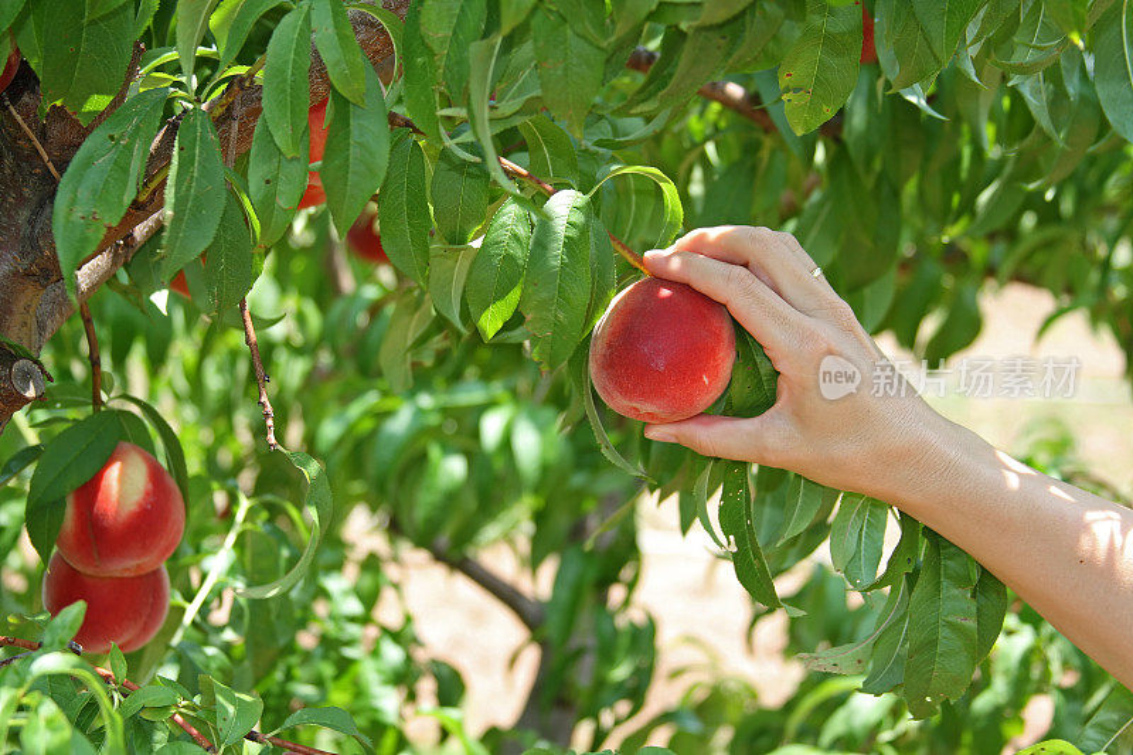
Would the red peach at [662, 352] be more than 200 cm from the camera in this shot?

no

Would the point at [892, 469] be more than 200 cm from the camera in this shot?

no

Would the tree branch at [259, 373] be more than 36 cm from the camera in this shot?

yes

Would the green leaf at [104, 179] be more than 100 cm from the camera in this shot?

no

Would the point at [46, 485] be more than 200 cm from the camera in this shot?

no

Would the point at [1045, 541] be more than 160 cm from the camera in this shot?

no

